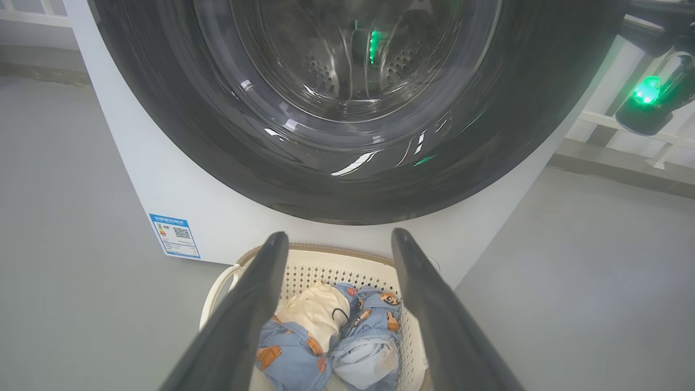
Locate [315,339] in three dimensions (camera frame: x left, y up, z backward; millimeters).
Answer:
(50, -192, -392)

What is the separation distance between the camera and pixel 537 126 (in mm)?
265

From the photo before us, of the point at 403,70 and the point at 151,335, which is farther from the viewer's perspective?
the point at 151,335

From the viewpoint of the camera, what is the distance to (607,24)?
205 mm

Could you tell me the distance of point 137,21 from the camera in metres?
0.25

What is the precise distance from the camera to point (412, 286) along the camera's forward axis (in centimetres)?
8.0

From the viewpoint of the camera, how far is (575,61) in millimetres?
228

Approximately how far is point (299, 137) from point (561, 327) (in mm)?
675

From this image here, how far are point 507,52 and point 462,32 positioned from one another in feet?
0.18

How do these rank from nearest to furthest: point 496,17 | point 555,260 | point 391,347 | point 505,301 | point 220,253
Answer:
point 496,17, point 391,347, point 220,253, point 505,301, point 555,260

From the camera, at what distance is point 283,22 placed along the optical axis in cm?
29.8

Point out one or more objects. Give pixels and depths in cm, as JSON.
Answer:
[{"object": "big white front-loading washing machine", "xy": [168, 185], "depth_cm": 40.4}]

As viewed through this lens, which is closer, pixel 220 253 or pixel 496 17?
pixel 496 17

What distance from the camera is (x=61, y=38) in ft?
3.58

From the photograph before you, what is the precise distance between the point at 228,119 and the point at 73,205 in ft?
1.97

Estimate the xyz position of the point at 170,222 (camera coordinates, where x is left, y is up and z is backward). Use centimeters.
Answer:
(31.1, -2.2, -45.7)

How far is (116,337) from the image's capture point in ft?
1.37

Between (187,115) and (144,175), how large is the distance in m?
0.16
